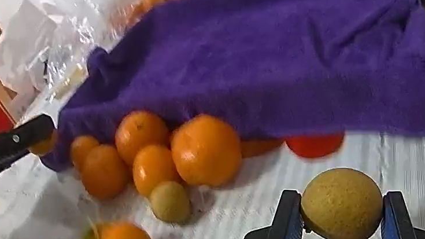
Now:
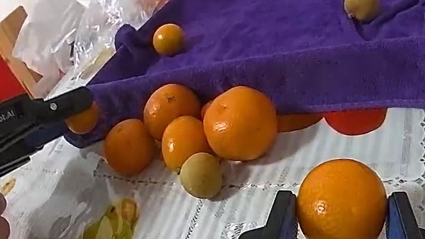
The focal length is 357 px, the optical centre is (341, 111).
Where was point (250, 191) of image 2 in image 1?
[217, 216]
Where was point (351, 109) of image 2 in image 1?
[311, 133]
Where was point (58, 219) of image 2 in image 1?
out of view
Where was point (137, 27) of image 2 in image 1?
[108, 49]
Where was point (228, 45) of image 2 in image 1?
[195, 68]
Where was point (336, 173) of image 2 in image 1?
hidden
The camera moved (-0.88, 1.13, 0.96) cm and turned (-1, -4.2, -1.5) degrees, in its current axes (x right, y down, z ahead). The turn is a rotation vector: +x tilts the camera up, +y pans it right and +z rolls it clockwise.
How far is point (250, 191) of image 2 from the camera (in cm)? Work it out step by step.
In image 1: (217, 216)
Lens distortion: too large to triangulate
Estimated depth: about 18.5 cm
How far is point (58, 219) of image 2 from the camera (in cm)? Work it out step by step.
In image 1: out of view, so can't triangulate
Estimated depth: about 20.2 cm
